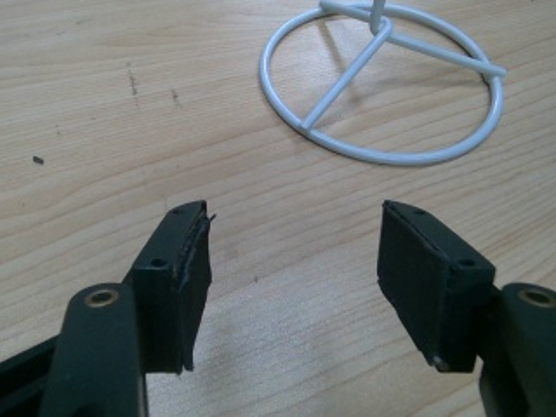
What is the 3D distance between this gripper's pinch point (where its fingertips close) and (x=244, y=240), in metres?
0.055

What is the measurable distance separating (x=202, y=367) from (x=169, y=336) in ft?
0.232

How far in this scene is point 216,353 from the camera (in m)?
0.137

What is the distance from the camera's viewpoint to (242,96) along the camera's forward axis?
210 mm

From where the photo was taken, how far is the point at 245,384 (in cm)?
13.2

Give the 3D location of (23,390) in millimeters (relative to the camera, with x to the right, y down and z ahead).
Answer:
(-41, 29, 58)

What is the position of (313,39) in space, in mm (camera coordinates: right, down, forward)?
(22, -108, 241)

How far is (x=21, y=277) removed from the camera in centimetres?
14.8

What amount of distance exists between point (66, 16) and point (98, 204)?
0.159m

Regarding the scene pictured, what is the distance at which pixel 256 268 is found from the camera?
156 millimetres

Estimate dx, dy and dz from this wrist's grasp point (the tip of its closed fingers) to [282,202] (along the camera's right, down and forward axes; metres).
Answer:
(-0.001, -0.005, 0.062)

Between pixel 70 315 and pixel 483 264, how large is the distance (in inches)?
2.94

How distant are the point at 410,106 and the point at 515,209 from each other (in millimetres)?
75

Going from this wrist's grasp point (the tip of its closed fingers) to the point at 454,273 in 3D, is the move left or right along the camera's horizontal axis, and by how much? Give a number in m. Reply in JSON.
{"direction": "right", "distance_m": 0.030}

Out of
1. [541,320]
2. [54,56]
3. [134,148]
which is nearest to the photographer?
[541,320]

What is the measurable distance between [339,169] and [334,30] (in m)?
0.115

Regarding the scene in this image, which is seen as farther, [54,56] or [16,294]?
[54,56]

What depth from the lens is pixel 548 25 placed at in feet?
0.855

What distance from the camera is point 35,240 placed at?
0.157 metres

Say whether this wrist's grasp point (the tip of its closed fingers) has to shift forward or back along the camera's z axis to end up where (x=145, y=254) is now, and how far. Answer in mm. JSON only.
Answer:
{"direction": "back", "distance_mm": 38}

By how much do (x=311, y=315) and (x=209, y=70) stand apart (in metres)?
0.153

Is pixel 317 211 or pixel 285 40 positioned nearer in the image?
pixel 317 211

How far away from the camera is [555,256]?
167mm

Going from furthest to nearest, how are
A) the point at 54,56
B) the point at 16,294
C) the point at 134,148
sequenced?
the point at 54,56
the point at 134,148
the point at 16,294

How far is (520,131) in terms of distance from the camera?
206 mm

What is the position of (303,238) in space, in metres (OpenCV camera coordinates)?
(0.011, 0.013, 0.165)

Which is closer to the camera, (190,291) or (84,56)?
(190,291)
